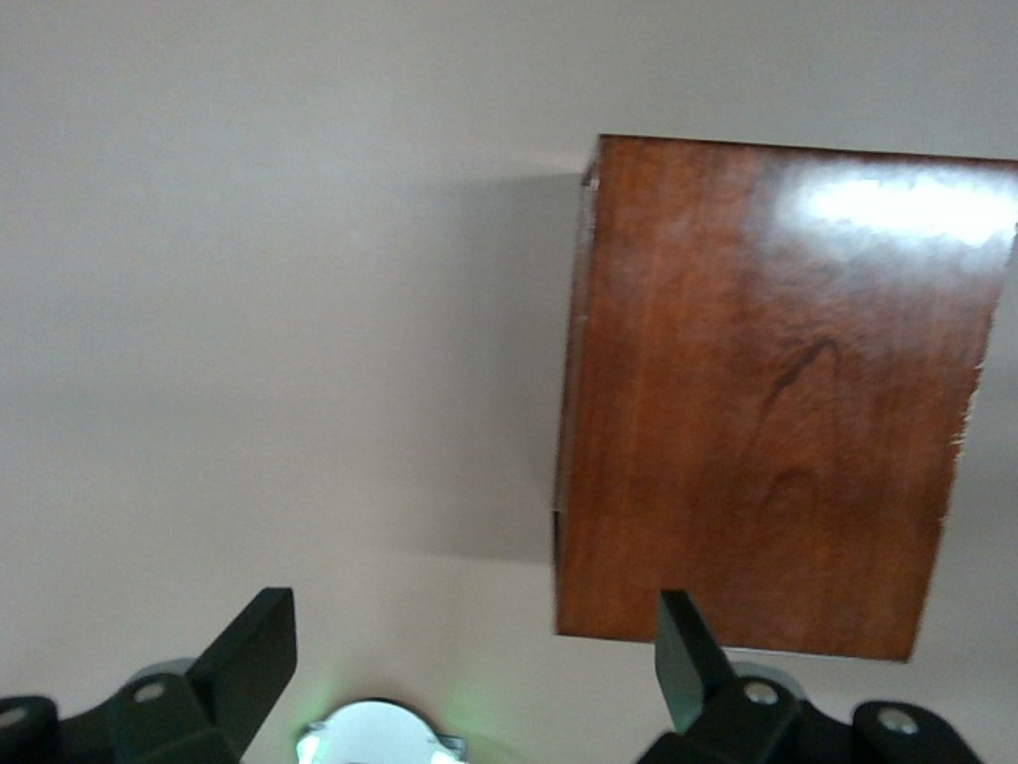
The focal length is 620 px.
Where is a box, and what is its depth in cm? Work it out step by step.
Position in the image: (764, 398)
Opposite edges: (763, 648), (801, 148)
Size in pixels = √((801 − 763)² + (648 − 148)²) = 501 px
Real size ≈ 33.8 cm
Distance from the camera = focal length × real size ÷ size in pixels = 620 × 33.8 ÷ 501 = 41.8 cm
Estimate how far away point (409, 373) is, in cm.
62.8
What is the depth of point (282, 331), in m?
0.626
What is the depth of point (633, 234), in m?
0.384
